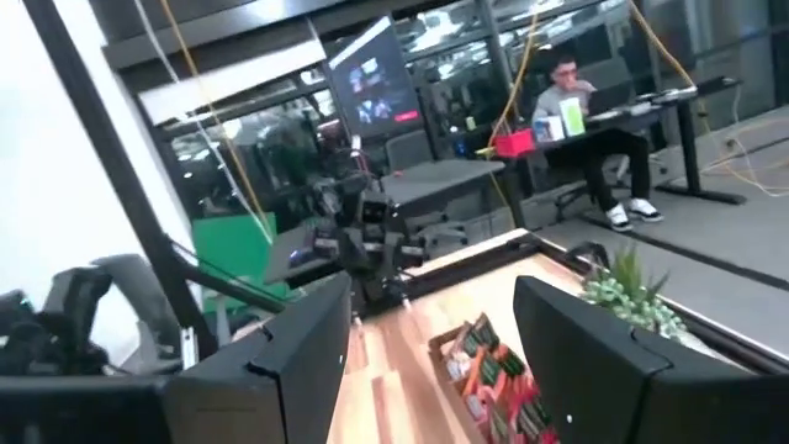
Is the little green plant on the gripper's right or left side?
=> Right
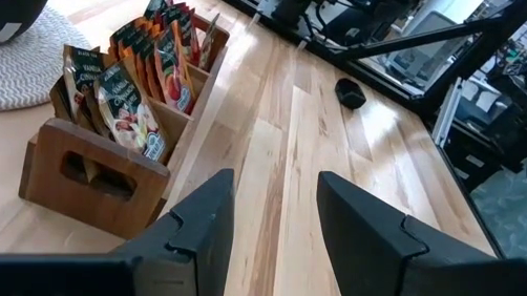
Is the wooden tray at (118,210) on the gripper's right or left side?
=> Left
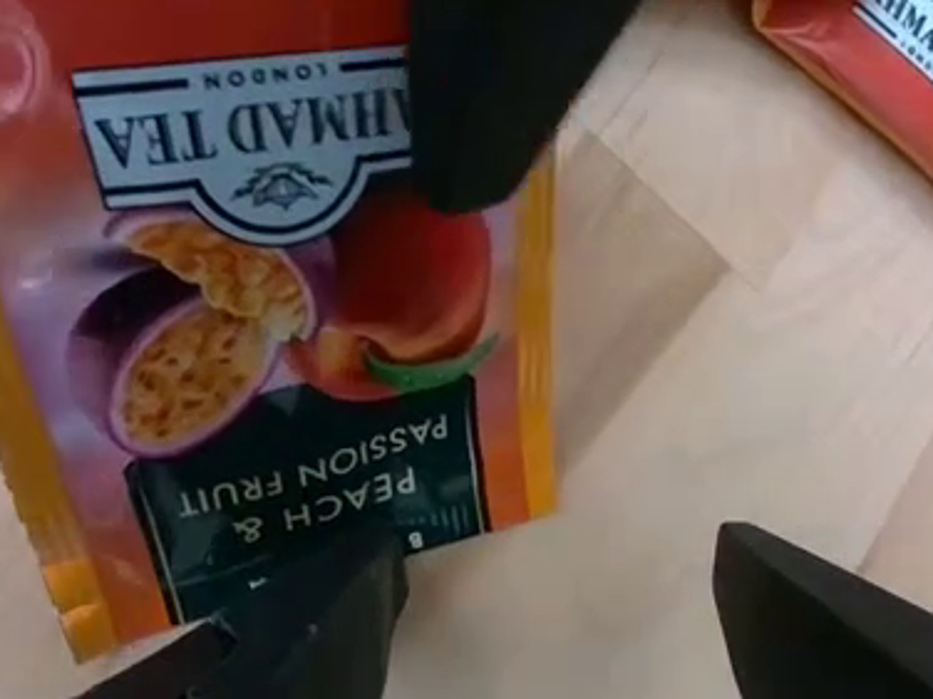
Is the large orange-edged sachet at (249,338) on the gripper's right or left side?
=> Left
